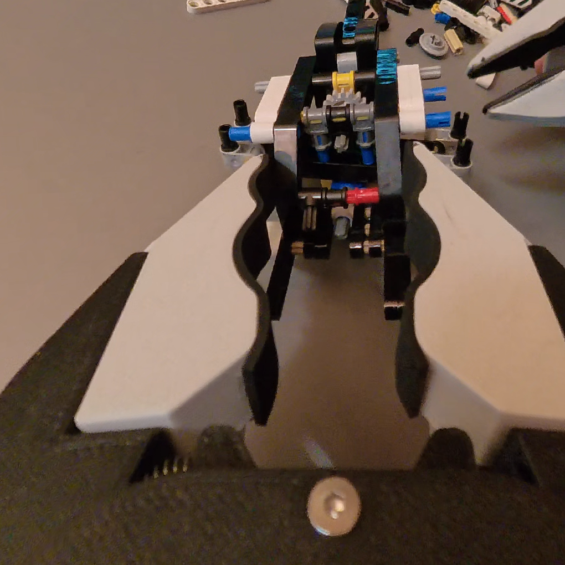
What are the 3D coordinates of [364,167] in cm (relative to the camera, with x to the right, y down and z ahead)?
(2.9, -4.1, 14.3)

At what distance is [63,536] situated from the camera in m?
0.058

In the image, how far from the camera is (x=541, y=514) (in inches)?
2.04

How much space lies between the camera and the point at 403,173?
12.9cm

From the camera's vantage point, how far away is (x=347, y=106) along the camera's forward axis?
137mm

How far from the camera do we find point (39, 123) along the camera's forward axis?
0.190m

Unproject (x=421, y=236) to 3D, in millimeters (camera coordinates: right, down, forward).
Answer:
(33, -12, 99)

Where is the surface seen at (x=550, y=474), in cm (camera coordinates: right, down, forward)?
(3.5, 2.3, 5.8)

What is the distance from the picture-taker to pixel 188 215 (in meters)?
0.106

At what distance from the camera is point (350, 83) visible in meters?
0.147

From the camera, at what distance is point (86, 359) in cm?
7.9

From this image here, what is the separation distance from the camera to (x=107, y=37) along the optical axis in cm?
20.9
